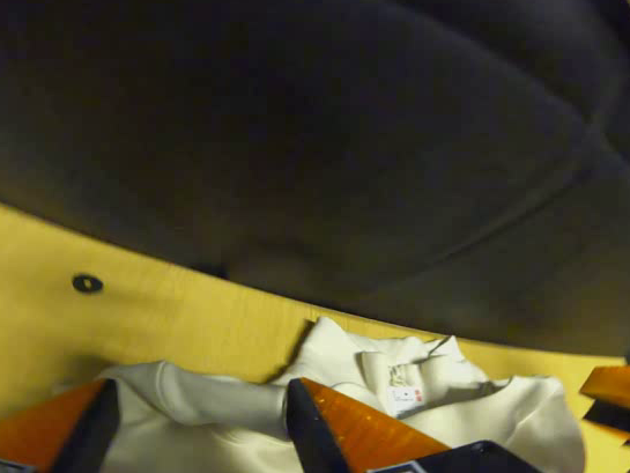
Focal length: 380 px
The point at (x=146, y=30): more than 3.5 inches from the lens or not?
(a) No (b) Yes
b
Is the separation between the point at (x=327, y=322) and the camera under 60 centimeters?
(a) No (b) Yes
b
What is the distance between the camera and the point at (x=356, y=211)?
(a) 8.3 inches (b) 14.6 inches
a
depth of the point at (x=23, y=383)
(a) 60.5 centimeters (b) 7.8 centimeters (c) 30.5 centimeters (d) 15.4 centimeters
d
